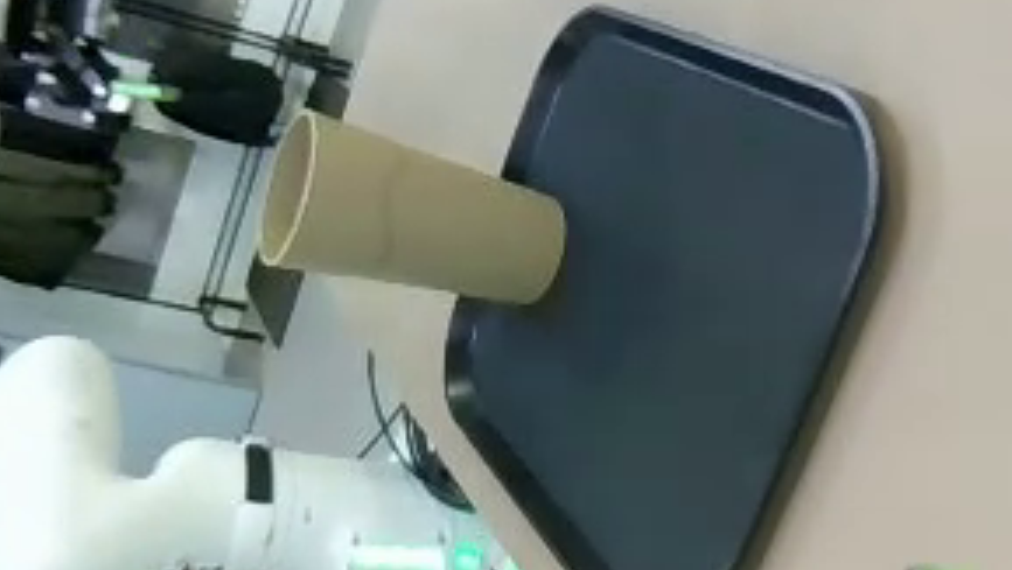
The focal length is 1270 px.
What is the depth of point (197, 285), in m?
4.560
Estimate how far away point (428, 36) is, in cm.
100.4
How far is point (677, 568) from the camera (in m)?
0.555
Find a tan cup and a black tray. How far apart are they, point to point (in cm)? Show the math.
Tan cup: at (365, 208), depth ≈ 64.9 cm
Black tray: at (639, 403), depth ≈ 61.6 cm
Difference across the image ≈ 16.9 cm
Depth difference = 64.9 − 61.6 = 3.3 cm
Total distance = √(difference across the image² + depth difference²) = √(16.9² + 3.3²) = 17.2 cm
